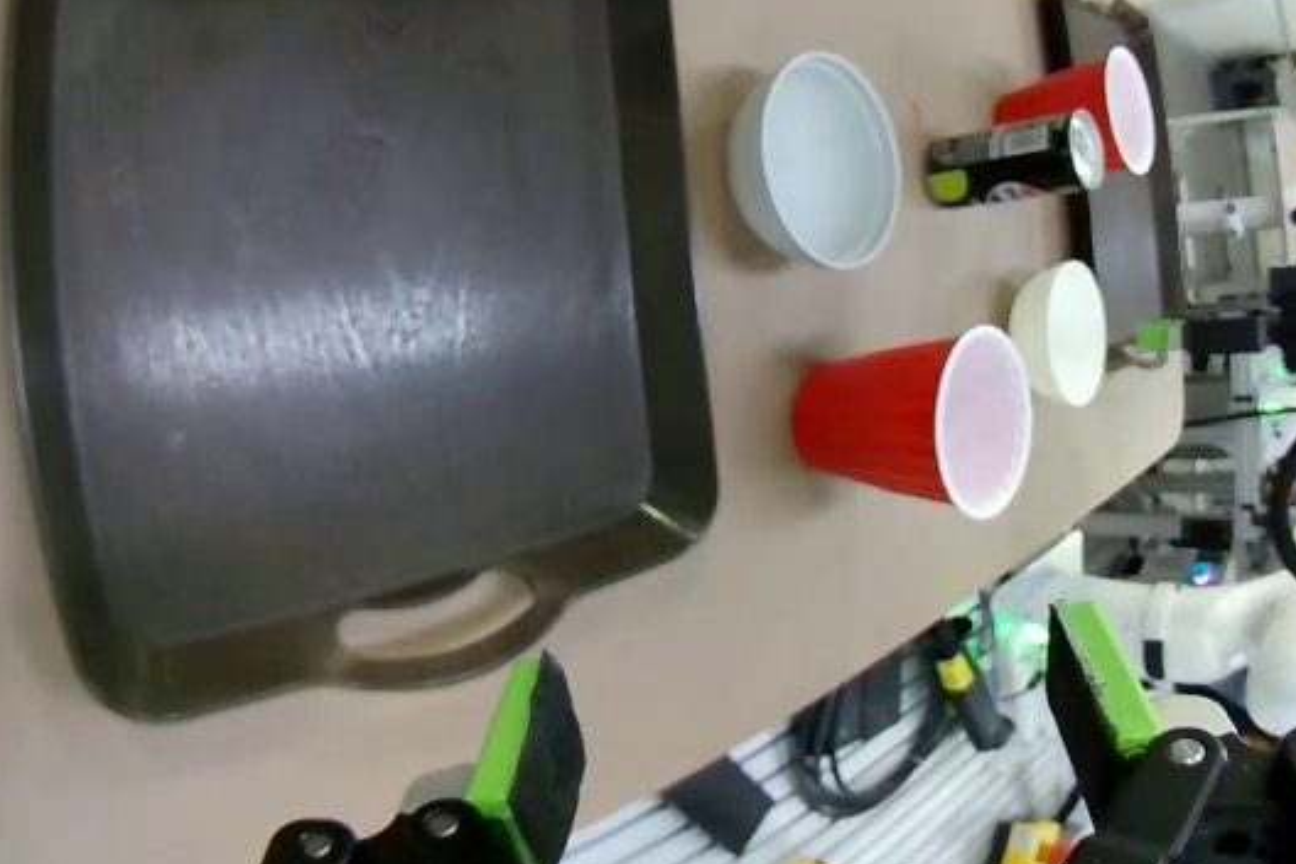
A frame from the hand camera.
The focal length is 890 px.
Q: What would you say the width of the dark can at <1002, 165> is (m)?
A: 0.048
